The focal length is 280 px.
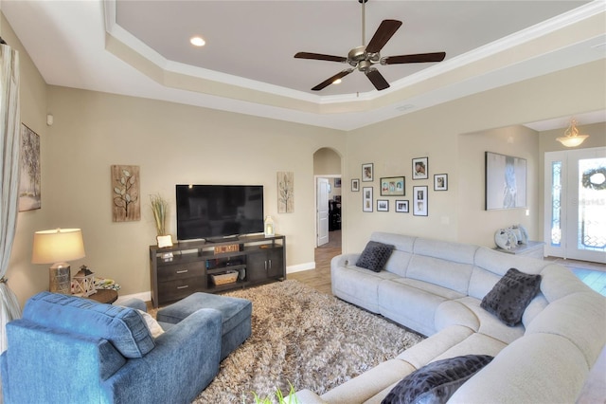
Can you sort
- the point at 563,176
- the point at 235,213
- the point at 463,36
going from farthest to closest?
1. the point at 563,176
2. the point at 235,213
3. the point at 463,36

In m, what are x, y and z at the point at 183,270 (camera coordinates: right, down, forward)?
(-1.68, 0.96, 3.95)

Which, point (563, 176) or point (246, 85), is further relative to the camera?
point (563, 176)

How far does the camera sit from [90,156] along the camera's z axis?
12.1ft

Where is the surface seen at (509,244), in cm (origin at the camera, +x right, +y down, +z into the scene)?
(346, 70, 472)

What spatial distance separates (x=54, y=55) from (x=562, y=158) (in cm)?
866

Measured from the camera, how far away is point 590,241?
19.0ft

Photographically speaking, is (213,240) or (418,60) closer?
(418,60)

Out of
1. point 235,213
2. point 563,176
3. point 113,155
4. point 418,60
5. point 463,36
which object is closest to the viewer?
point 418,60

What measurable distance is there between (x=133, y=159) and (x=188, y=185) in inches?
31.4

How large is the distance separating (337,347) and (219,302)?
4.04ft

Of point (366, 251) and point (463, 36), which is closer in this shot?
point (463, 36)

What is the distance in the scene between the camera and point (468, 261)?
321 cm

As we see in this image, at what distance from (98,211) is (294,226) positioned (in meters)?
3.14

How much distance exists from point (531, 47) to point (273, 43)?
2.74 m

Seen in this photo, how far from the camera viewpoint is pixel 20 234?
2.46 m

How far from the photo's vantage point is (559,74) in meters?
3.21

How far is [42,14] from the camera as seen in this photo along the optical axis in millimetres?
2127

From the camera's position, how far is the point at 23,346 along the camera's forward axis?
5.32 feet

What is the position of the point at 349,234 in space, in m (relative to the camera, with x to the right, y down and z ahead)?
(1.02, 0.71, 6.13)

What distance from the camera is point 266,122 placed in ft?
16.9

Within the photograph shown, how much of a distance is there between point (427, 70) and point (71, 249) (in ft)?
15.0

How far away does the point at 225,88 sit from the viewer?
13.2ft
